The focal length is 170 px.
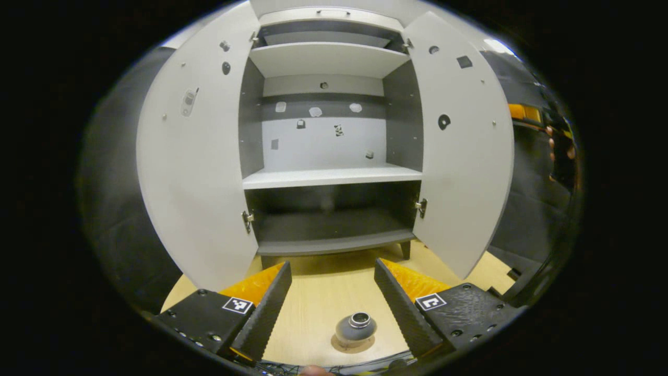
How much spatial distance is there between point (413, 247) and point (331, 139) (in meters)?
0.536

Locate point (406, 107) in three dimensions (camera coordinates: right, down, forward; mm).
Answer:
(232, -299, 429)

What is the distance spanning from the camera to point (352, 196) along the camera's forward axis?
2.098 ft

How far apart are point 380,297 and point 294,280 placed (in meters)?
0.245

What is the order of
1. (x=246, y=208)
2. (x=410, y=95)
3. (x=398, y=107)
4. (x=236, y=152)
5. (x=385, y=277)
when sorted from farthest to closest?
(x=398, y=107), (x=410, y=95), (x=246, y=208), (x=236, y=152), (x=385, y=277)

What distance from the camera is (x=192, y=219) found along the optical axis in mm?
157

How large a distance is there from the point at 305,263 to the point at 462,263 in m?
0.439

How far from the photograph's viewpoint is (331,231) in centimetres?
46.0

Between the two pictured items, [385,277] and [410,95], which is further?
[410,95]

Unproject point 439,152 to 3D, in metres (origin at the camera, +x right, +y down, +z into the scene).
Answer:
(0.240, -0.099, 0.314)

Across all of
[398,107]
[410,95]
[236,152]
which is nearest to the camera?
[236,152]

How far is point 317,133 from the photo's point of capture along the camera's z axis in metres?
0.576

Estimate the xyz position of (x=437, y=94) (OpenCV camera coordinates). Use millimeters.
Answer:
(243, -257, 268)

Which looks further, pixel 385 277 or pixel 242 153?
pixel 242 153

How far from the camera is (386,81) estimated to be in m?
0.504

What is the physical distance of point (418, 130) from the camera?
0.392 metres

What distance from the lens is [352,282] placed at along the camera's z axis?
0.396m

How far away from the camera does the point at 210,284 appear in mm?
156

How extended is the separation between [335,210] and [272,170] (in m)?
0.275

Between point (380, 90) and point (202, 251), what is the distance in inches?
30.60

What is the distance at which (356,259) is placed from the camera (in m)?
0.488

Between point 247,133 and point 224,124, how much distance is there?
0.550ft
